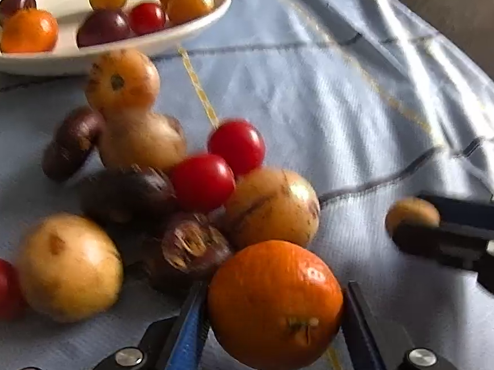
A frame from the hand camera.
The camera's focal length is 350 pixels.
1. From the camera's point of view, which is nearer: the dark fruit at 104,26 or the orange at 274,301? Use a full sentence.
The dark fruit at 104,26 and the orange at 274,301 differ in depth, and the closer of them is the orange.
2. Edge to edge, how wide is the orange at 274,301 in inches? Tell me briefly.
In reality, the orange at 274,301 is 1.7 in wide.
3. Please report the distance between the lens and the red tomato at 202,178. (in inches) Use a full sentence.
The photo places the red tomato at 202,178 at a depth of 6.3 in.
